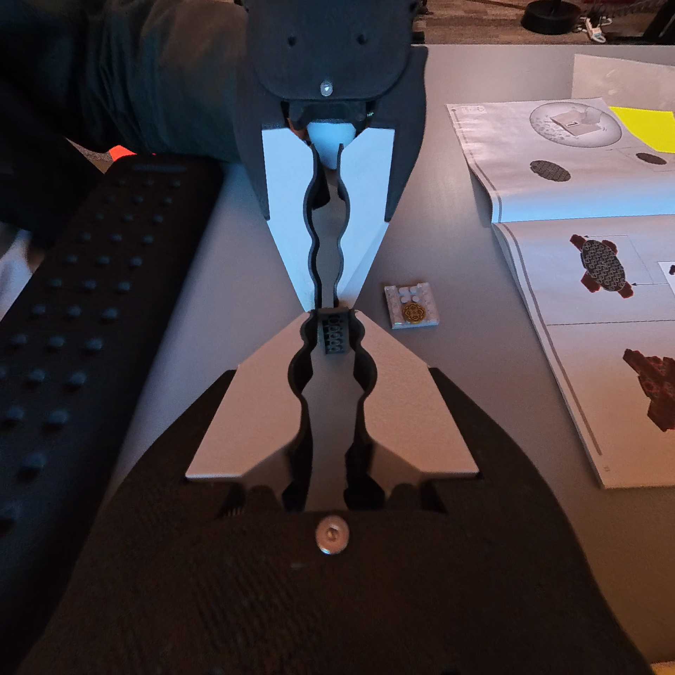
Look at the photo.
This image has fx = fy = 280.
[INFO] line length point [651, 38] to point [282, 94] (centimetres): 341.3
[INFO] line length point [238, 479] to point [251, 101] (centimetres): 16.3
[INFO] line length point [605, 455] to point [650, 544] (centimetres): 4.1
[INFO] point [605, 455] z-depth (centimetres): 15.5
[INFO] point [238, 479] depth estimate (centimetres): 6.3
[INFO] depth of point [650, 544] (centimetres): 13.8
